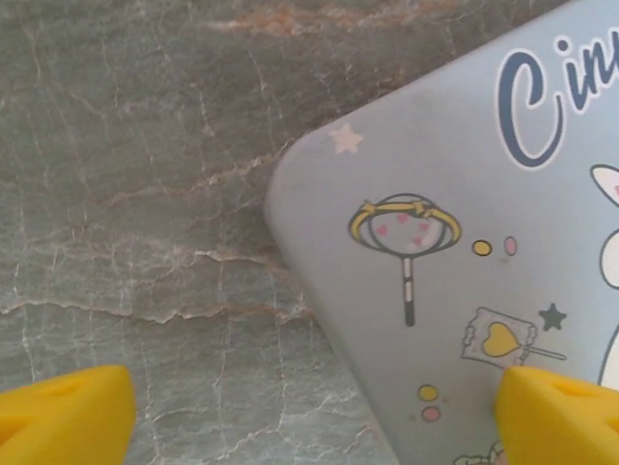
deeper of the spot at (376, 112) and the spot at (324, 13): the spot at (324, 13)
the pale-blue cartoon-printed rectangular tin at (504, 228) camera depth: 0.105 m
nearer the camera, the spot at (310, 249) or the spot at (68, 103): the spot at (310, 249)
